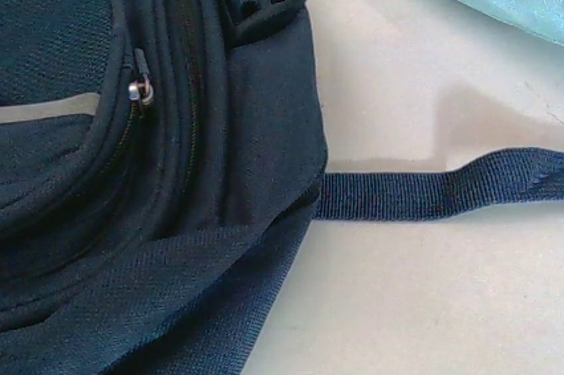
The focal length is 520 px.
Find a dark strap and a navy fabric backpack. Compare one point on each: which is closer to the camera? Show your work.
Dark strap: at (507, 176), depth ≈ 18.6 cm
Navy fabric backpack: at (78, 187), depth ≈ 13.4 cm
Depths: 13.4 < 18.6
Closer: navy fabric backpack
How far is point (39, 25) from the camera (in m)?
0.184
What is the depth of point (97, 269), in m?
0.136
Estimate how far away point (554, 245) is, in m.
0.180
